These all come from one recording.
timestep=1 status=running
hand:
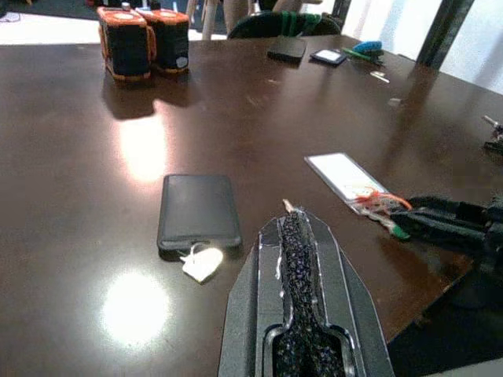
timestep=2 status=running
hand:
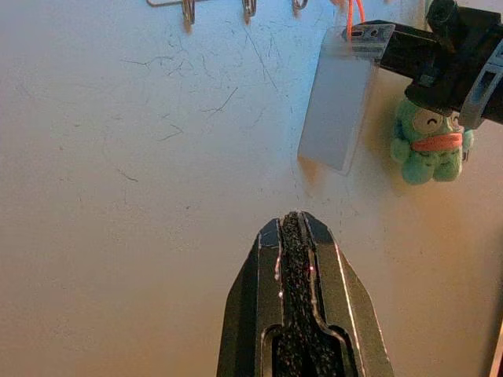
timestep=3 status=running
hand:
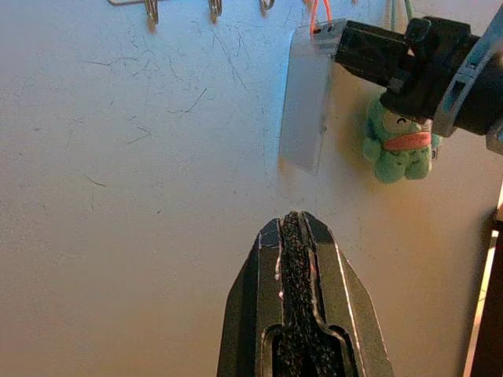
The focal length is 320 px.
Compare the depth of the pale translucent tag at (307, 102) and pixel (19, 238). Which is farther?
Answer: the pale translucent tag at (307, 102)
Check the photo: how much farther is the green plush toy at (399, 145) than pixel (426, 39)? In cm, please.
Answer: approx. 7 centimeters
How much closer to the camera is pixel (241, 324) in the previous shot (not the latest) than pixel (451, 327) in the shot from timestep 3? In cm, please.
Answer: 43 centimeters
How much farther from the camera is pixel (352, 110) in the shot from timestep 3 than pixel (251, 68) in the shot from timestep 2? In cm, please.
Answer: 5 centimeters
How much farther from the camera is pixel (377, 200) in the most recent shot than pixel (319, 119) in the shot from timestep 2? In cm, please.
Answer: 7 centimeters
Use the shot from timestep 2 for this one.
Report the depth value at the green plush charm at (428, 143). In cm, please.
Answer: approx. 27 centimeters
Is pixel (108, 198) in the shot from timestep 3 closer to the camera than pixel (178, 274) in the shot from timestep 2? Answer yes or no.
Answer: yes
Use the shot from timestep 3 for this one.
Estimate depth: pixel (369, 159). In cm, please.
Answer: approx. 28 centimeters
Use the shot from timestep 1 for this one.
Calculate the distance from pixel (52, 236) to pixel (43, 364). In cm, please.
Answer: approx. 10 centimeters
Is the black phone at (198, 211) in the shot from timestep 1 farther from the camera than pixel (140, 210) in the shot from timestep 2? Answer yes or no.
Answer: yes
